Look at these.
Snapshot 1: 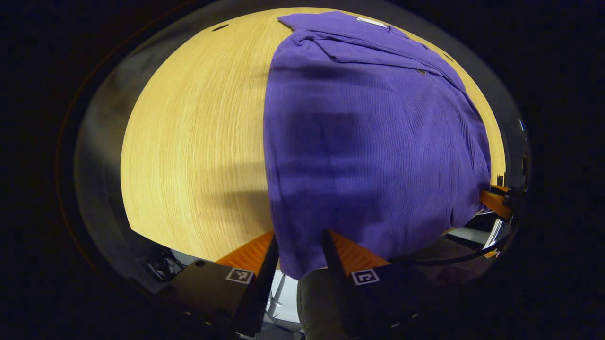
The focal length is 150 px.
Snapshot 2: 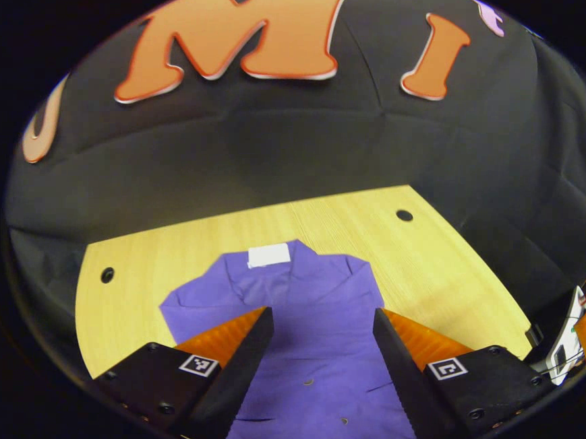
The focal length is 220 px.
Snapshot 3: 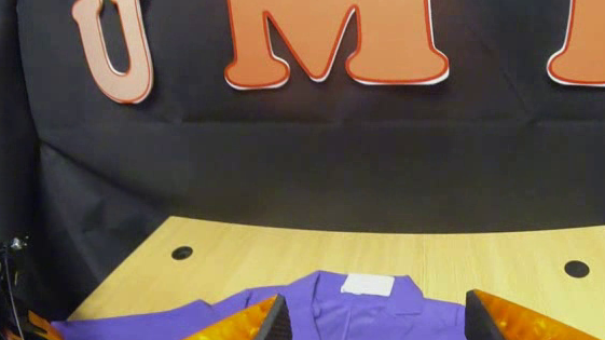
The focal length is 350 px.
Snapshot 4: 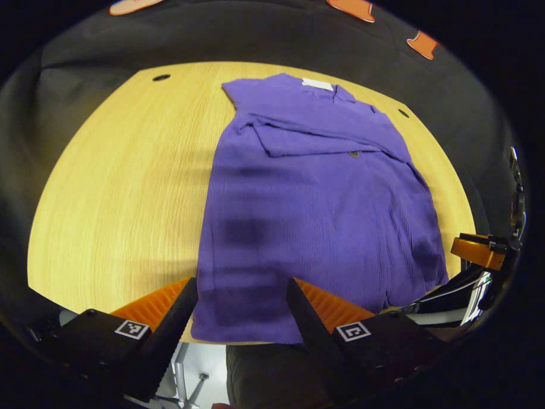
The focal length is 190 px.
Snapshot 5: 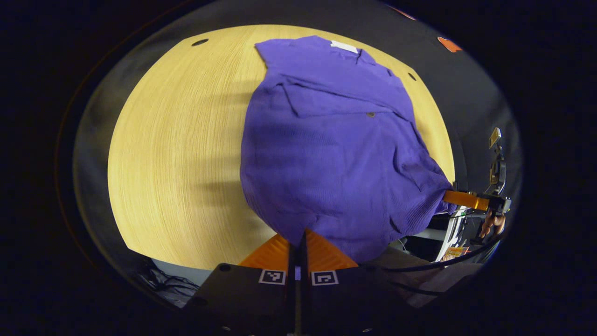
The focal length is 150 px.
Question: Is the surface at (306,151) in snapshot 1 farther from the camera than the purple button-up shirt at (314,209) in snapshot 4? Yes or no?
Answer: No.

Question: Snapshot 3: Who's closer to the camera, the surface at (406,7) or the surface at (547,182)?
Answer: surface at (406,7)

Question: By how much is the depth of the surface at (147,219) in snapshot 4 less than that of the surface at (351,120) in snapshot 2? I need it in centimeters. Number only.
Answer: 20.9

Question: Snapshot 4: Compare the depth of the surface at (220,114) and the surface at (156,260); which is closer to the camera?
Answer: surface at (156,260)

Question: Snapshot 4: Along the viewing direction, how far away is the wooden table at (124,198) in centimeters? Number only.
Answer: 20.2

